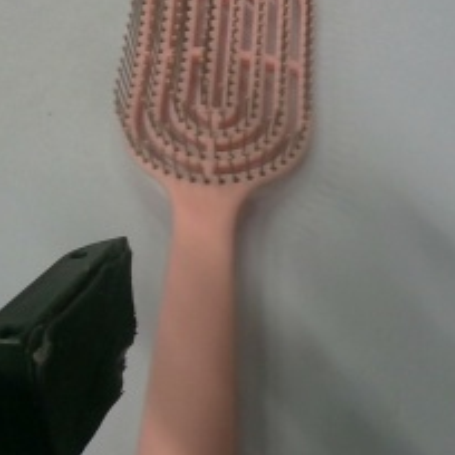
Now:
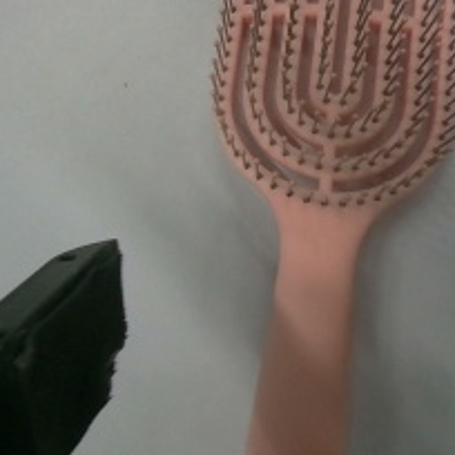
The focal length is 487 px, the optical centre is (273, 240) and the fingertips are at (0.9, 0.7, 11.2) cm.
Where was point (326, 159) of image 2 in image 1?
[209, 152]
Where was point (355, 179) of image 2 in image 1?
[233, 165]
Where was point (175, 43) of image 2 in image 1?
[89, 81]
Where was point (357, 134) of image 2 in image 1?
[233, 135]
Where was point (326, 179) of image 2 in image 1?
[209, 165]
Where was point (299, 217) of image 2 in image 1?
[187, 193]
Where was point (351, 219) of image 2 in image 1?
[229, 193]
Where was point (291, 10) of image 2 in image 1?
[181, 51]
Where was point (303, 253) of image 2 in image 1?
[190, 223]
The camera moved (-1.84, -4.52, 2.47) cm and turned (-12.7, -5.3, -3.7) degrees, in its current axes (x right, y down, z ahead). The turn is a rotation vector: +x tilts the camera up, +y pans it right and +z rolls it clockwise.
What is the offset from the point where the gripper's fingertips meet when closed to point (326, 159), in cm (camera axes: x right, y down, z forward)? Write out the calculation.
Match in image 1: (209, 152)
Lens distortion: small
Corrected for the turn = (209, 152) rotated by (12.7, 5.3, 3.7) degrees = (262, 32)
Parallax in y = 32 - 159 = -127 px
Pixels from centre = 32 - 240 = -208 px
Depth = (focal length * move down - pixels from centre * move ahead) / parallax = (487 * (-4.52) - (-208) * 2.47) / (-127) = (-2201.24 - (-513.76)) / (-127) = -1687.48 / (-127) = 13.3 cm
Right of the camera = (x - centre x) * depth / focal length = (326 - 273) * 13.3 / 487 = 1.4 cm
Down from the camera = (y - centre y) * depth / focal length = (159 - 240) * 13.3 / 487 = -2.2 cm
From the fingertips = (right, down, depth) - fingertips = (1.4, -2.2, 13.3) - (0.9, 0.7, 11.2) = (0.5, -2.9, 2.1) cm
Between the fingers? no
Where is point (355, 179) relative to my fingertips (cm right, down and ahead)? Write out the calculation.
Match in image 1: (233, 165)
Lens distortion: small
Corrected for the turn = (233, 165) rotated by (12.7, 5.3, 3.7) degrees = (286, 48)
Parallax in y = 48 - 179 = -131 px
Pixels from centre = 48 - 240 = -192 px
Depth = (focal length * move down - pixels from centre * move ahead) / parallax = (487 * (-4.52) - (-192) * 2.47) / (-131) = (-2201.24 - (-474.24)) / (-131) = -1727 / (-131) = 13.2 cm
Right of the camera = (x - centre x) * depth / focal length = (355 - 273) * 13.2 / 487 = 2.2 cm
Down from the camera = (y - centre y) * depth / focal length = (179 - 240) * 13.2 / 487 = -1.7 cm
From the fingertips = (right, down, depth) - fingertips = (2.2, -1.7, 13.2) - (0.9, 0.7, 11.2) = (1.3, -2.4, 2.0) cm
Between the fingers? no
